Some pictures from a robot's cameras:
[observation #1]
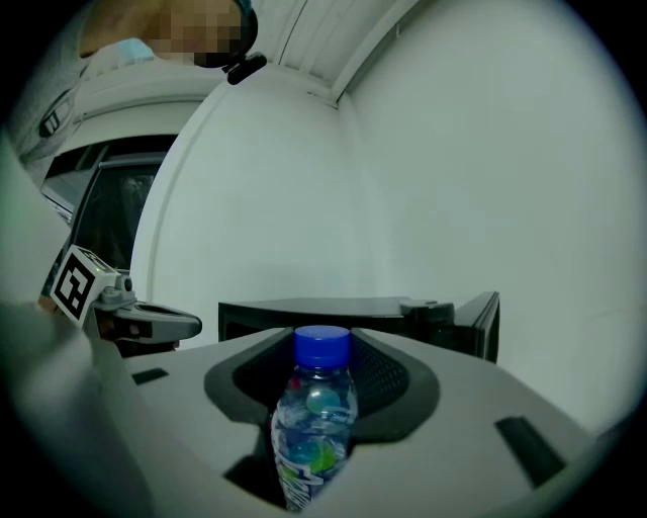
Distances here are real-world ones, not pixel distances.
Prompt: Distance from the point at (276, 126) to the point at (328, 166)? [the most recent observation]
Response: Estimated: 43.0cm.

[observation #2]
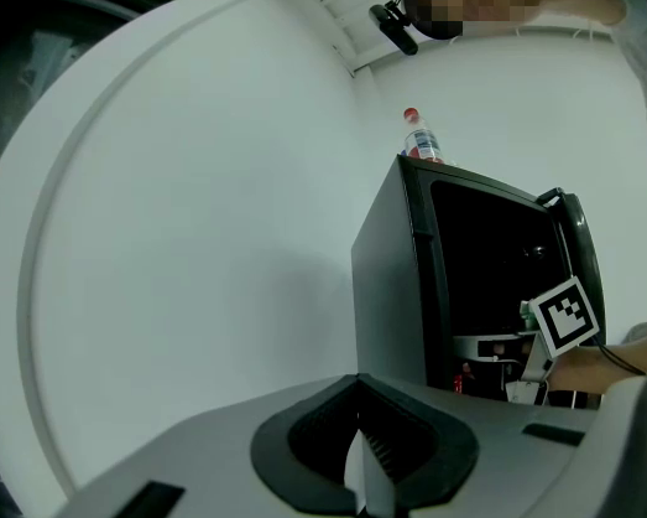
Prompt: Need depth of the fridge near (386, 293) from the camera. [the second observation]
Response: I'd estimate 23.2cm.

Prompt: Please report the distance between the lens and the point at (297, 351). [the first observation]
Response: Its depth is about 9.0cm.

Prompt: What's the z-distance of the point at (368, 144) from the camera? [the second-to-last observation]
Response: That's 79.9cm.

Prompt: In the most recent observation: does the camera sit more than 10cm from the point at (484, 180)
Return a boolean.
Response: True

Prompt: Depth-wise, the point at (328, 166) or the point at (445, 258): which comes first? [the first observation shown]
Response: The nearer one is the point at (445, 258).

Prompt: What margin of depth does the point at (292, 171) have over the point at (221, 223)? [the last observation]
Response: 16.5cm behind.

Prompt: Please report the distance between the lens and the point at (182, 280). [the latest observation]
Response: Close to 23.9cm.

